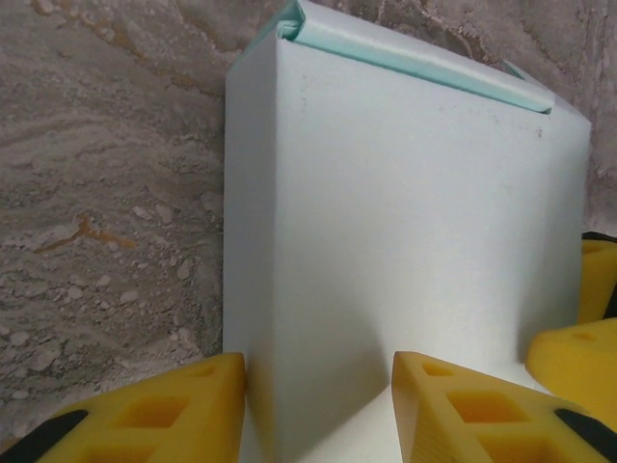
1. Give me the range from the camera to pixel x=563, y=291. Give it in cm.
14.5 cm
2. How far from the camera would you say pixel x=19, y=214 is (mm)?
86 mm
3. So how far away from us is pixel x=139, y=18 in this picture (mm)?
98 mm
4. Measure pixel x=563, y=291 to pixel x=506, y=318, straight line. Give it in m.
0.039 m
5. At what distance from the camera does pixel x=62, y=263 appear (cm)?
9.1 cm
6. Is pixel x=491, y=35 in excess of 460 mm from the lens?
no
